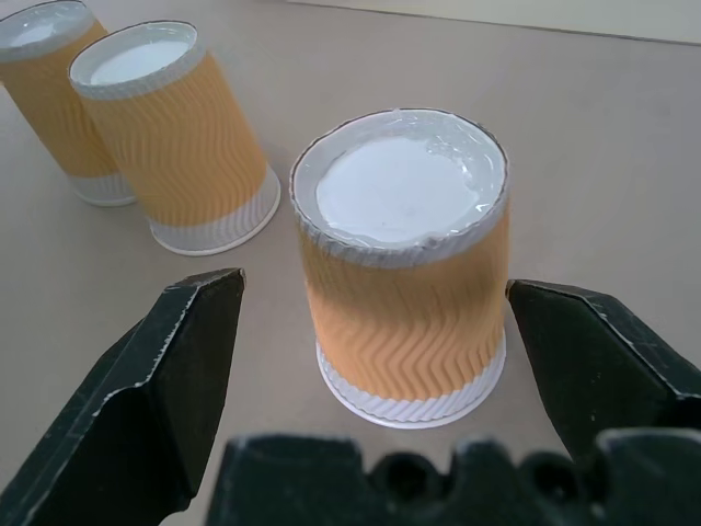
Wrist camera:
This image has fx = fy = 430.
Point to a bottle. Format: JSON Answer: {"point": null}
Can the camera see the counter right now? Format: JSON Answer: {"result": true}
Locate the lone cup and estimate the distance from the camera (cm). Format: JSON Answer: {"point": [403, 263], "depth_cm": 9.9}
How much distance separates the camera from the point at x=490, y=366, in cm? Format: JSON Answer: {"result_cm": 14.2}
Which object, the point at x=395, y=382 or the point at x=595, y=238, has more distance to the camera? Format: JSON Answer: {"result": "point at x=595, y=238"}
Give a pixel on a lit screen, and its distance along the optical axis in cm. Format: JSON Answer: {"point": null, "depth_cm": null}
